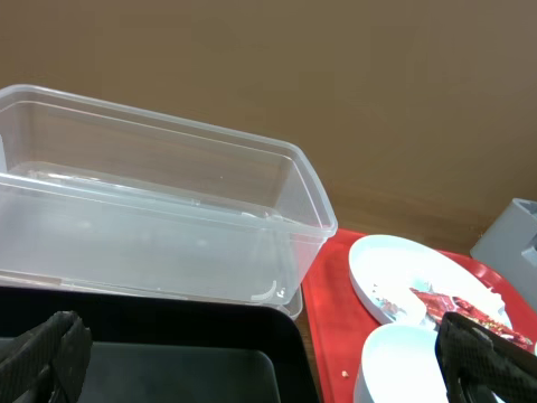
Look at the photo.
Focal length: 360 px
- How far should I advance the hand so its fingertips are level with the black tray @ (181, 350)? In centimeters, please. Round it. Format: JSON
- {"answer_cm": 13}
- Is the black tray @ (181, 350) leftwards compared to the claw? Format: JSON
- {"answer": true}
